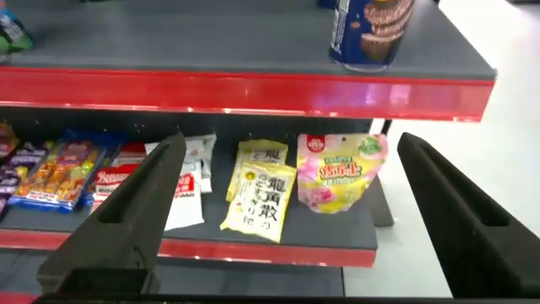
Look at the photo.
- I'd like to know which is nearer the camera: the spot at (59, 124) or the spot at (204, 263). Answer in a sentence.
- It looks like the spot at (59, 124) is nearer.
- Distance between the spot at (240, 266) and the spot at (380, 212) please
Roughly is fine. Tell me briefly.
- approx 63 centimeters
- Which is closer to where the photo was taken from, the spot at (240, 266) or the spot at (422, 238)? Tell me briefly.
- the spot at (240, 266)
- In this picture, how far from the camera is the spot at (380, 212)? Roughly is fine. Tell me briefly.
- Somewhere near 119 centimeters.
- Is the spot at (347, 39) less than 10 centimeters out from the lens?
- no
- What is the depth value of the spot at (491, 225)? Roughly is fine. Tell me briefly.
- Close to 8 centimeters.
